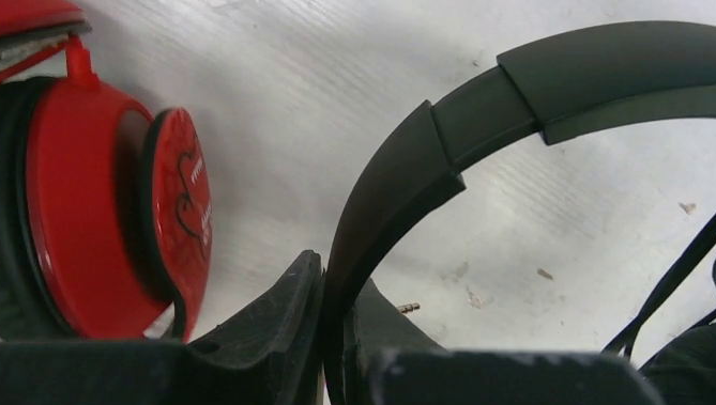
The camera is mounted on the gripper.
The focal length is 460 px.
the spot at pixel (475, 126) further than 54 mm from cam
Yes

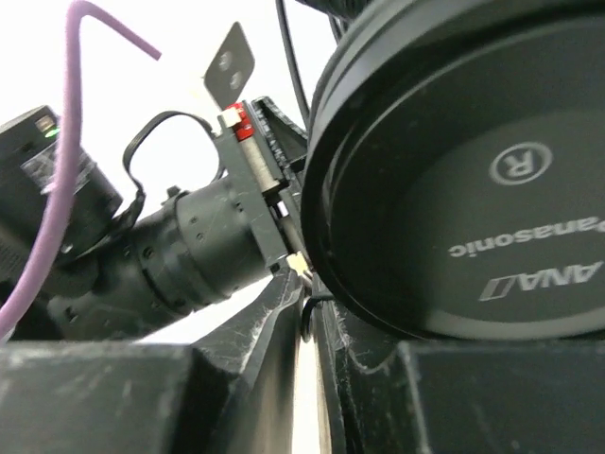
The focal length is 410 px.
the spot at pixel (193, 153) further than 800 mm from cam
No

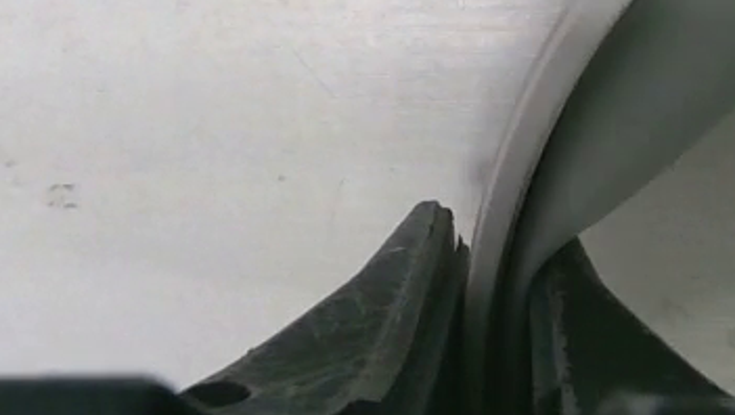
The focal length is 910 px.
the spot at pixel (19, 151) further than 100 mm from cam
Yes

